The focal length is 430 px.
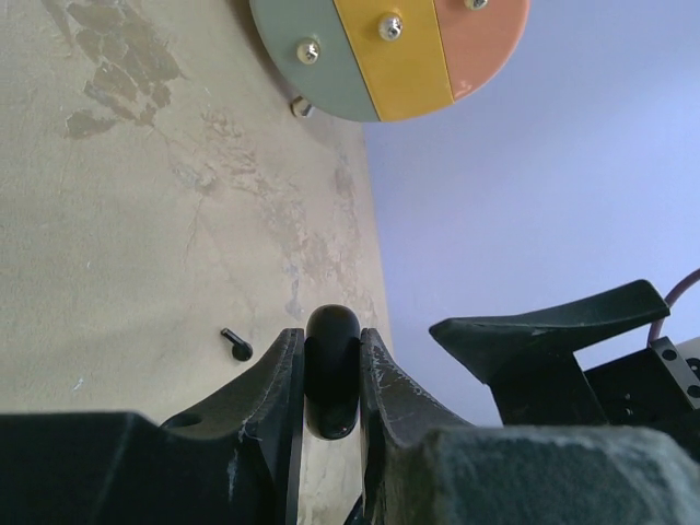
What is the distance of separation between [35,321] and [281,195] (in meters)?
0.270

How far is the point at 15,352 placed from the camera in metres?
0.178

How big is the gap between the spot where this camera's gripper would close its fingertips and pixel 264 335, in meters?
0.231

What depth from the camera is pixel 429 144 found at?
752 millimetres

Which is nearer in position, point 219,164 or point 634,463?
point 634,463

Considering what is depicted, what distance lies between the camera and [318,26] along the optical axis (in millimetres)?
374

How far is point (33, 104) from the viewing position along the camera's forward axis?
19.9cm

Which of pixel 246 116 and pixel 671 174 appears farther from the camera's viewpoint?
pixel 671 174

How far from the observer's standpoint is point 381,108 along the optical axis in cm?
45.1

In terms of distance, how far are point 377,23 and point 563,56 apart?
463 millimetres

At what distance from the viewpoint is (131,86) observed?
25.9 centimetres

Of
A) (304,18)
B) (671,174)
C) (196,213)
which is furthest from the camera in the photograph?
(671,174)

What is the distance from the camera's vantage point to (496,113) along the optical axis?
0.716 meters

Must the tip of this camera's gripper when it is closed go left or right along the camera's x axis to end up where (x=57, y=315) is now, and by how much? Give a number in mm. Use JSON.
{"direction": "left", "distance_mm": 132}

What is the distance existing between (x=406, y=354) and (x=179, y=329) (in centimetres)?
56.2

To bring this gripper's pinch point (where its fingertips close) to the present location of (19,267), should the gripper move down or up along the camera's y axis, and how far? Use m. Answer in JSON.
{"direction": "up", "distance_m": 0.024}

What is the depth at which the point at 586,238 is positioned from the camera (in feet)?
2.241

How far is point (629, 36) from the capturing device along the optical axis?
653mm

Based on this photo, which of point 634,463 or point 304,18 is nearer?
point 634,463

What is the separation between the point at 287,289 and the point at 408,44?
10.00 inches

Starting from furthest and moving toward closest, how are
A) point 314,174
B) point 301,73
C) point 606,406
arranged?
point 314,174
point 301,73
point 606,406

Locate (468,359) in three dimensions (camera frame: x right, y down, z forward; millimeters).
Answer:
(58, 48, 218)

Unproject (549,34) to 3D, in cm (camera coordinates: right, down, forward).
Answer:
(31.7, -37.8, 68.6)

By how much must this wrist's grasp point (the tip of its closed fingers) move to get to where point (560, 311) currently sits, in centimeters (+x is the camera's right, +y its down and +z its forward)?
(11.2, -0.2, 6.7)

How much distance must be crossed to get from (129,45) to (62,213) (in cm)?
12.4

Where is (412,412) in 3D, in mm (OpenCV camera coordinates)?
(11, 27, 79)

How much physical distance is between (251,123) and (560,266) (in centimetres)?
54.7
